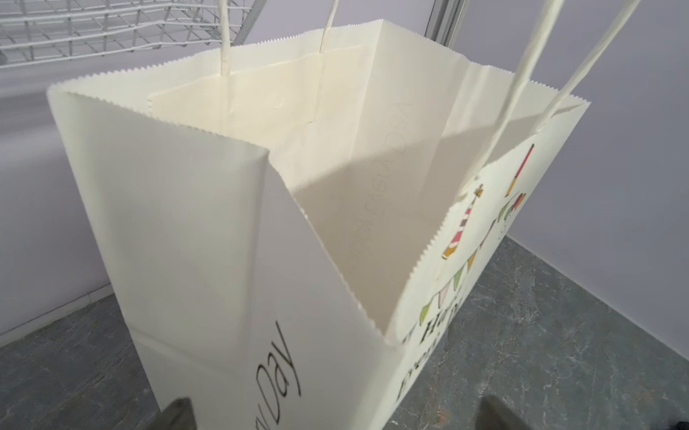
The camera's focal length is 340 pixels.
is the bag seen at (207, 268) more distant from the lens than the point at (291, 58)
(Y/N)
N.
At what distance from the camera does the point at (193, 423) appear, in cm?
9.3 centimeters from the camera.
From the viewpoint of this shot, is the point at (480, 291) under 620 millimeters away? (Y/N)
Y.
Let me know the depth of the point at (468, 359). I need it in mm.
372 millimeters, roughly.
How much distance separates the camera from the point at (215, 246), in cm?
11.4 centimeters, roughly.
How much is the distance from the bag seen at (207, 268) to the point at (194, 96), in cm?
It comes to 7.5 centimeters.
